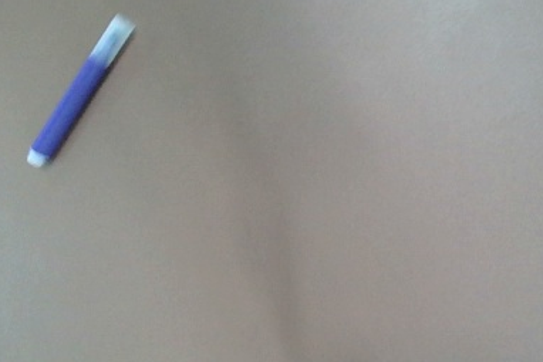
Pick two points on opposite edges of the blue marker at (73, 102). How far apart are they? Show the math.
Real size ≈ 13.6 cm
Edges: (34, 165), (127, 19)
Apparent size = sqrt((127 - 34)^2 + (165 - 19)^2) = 173 px
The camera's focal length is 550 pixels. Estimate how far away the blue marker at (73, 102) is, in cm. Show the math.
Depth = focal length * real size / apparent size = 550 * 13.6 / 173 = 43.2 cm
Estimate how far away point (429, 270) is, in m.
0.36
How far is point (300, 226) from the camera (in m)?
0.39
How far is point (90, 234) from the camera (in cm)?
43.0
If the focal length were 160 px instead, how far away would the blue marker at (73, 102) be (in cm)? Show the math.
Depth = focal length * real size / apparent size = 160 * 13.6 / 173 = 12.6 cm
